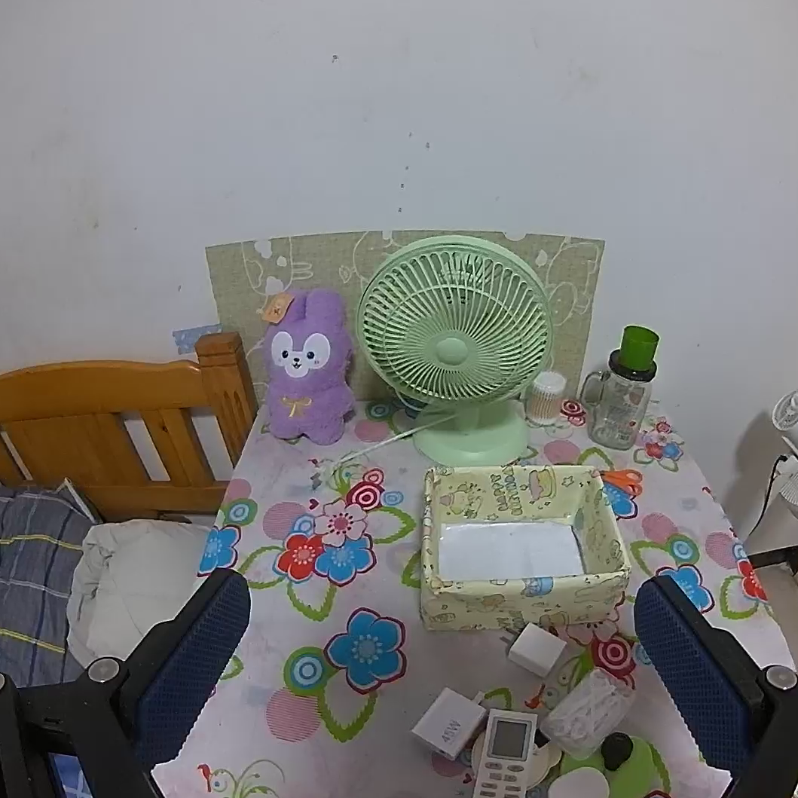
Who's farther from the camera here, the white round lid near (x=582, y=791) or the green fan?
the green fan

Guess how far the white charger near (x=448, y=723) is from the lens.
14.1 inches

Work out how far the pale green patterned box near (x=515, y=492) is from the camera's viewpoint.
20.8 inches

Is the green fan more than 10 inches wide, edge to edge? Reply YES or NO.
NO

